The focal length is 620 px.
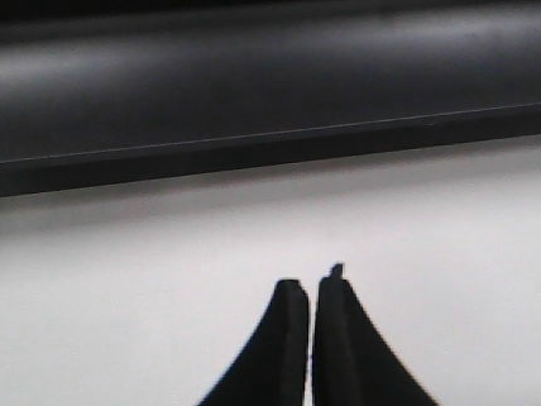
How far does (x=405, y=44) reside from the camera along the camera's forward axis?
0.393 m

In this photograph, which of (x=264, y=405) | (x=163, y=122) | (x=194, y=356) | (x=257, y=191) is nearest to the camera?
(x=264, y=405)

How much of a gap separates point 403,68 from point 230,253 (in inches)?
7.29

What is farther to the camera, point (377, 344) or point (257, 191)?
point (257, 191)

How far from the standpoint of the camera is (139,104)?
1.236 feet

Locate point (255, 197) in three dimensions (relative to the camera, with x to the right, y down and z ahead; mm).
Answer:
(-11, -4, 458)

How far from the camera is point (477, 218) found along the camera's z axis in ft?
1.579

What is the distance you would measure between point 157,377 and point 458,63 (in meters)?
0.318

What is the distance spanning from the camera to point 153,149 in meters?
0.372

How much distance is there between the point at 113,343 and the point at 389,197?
0.757 feet

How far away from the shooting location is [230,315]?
1.585 ft

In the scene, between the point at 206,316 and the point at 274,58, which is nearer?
the point at 274,58

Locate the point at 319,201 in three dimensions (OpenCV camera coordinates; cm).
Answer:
(3.6, -0.1, 46.5)

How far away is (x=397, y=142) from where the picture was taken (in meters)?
0.390

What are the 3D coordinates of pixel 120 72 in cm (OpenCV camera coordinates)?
(-9.0, -7.8, 37.6)

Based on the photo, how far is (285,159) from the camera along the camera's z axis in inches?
15.24

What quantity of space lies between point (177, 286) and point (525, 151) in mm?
283

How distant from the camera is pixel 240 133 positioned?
0.378 m

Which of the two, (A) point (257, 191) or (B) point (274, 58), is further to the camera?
(A) point (257, 191)

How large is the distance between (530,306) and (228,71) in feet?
1.039

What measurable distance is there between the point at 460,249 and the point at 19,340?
33.3cm

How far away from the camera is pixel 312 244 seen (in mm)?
474

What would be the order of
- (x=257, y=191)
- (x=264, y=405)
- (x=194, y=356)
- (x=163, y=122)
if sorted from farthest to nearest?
(x=194, y=356) → (x=257, y=191) → (x=163, y=122) → (x=264, y=405)
